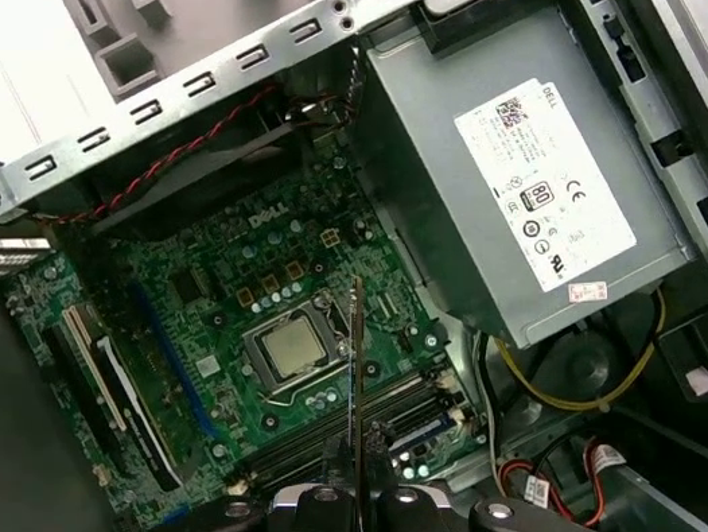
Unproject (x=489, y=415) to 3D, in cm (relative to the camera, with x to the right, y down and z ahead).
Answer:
(8.7, 9.7, 35.4)

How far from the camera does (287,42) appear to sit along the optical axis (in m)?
0.19

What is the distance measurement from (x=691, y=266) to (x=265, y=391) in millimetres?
246

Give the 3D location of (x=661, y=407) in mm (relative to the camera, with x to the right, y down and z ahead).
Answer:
(193, 89, 348)

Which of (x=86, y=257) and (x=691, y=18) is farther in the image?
(x=86, y=257)

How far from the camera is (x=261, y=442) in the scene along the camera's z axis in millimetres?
351

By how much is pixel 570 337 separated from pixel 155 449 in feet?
0.89

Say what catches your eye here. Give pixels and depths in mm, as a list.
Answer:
- power supply (525, 177): 214 mm

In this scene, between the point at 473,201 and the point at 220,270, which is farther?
the point at 220,270

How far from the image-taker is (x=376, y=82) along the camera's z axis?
217 millimetres

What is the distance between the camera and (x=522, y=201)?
0.21 meters

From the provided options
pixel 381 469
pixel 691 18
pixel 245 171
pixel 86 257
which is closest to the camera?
pixel 381 469

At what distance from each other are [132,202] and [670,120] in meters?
0.21

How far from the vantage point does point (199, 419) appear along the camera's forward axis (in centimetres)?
33.4

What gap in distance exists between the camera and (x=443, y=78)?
0.21 m

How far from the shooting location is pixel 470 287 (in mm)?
244

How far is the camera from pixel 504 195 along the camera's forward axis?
21.4cm

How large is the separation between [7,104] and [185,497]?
29.3cm
